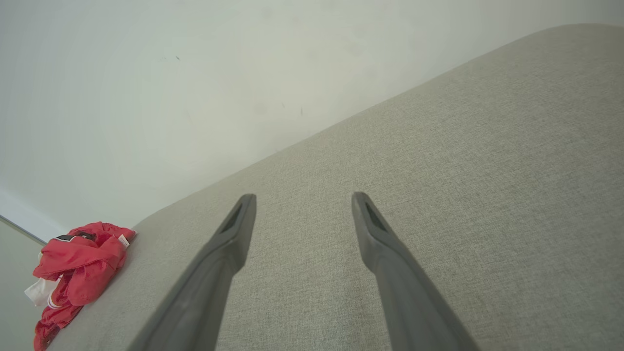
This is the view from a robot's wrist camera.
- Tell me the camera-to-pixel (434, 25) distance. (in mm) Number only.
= 467
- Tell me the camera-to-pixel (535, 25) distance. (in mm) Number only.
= 449
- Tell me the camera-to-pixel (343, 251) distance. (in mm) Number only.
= 215
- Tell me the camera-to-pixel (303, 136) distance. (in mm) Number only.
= 641
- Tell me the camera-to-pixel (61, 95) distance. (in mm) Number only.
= 600
